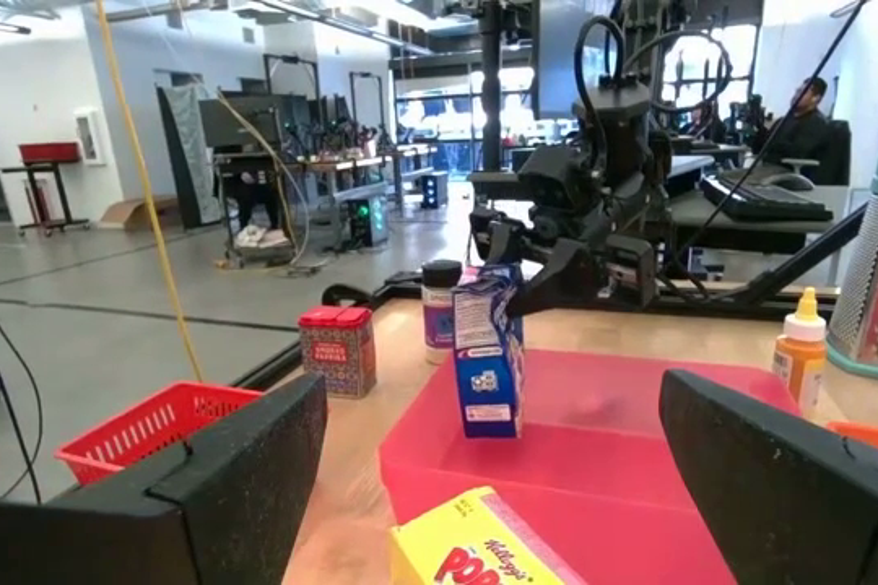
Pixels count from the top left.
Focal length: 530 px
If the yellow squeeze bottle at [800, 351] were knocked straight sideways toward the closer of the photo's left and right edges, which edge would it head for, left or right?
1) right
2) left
1
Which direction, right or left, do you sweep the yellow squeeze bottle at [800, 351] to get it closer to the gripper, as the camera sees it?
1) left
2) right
1
